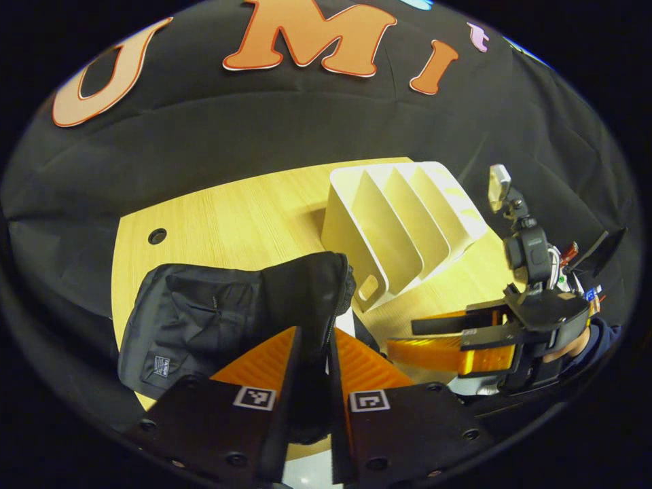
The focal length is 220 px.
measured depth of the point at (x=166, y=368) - 8.2 inches
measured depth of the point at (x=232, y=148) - 19.1 inches
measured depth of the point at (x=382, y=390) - 2.5 inches
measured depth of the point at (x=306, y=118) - 19.3 inches
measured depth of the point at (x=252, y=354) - 3.8 inches
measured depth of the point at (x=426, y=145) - 26.2 inches
